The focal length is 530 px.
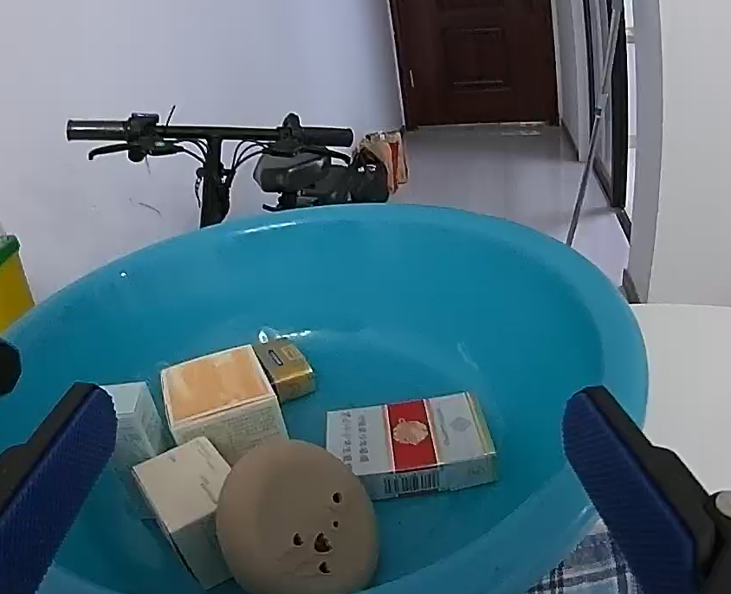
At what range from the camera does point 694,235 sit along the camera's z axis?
131.1 centimetres

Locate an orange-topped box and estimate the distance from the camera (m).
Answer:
[222,391], 0.266 m

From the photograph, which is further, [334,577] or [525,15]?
[525,15]

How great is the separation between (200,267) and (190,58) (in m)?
1.214

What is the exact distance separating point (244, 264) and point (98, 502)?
20.2cm

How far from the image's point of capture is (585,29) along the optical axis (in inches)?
101.22

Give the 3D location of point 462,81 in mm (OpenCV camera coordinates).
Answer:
(752, -1614, 3769)

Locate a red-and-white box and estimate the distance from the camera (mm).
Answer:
(407, 444), 272 mm

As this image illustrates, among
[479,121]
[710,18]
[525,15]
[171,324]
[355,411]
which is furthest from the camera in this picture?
[479,121]

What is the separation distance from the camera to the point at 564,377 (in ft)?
0.792

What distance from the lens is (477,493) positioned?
0.258 metres

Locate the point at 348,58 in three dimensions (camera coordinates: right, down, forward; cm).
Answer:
(-8.3, -128.4, 267.8)

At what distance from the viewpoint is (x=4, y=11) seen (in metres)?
0.716

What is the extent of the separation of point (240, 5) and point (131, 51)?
2.068ft

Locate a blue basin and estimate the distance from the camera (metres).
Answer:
(61, 314), 0.307 metres

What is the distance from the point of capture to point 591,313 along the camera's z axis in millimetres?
233

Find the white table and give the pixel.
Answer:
(727, 373)

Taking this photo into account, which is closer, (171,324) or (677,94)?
(171,324)

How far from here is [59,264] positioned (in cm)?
95.7

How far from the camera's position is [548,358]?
0.860 feet

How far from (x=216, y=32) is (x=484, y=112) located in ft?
9.285

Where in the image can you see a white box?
(182, 477)
